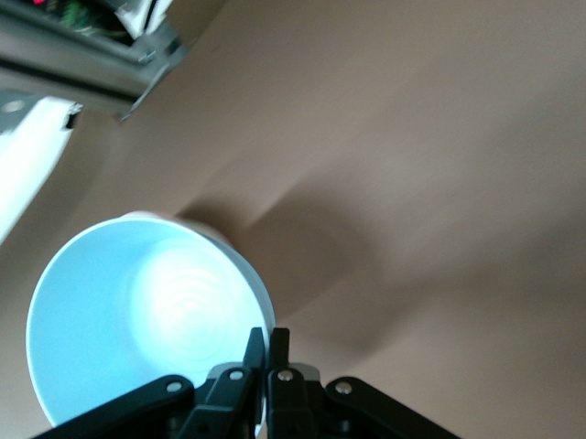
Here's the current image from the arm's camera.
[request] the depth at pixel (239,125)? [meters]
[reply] Around 0.27 meters.
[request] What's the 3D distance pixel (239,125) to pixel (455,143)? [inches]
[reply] Around 6 inches.
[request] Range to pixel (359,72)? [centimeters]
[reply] Around 22 centimeters.
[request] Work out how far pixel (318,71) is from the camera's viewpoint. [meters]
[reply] Around 0.24 meters.
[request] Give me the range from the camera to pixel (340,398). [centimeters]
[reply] Around 11 centimeters.
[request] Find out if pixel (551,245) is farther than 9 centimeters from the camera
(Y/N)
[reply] Y.
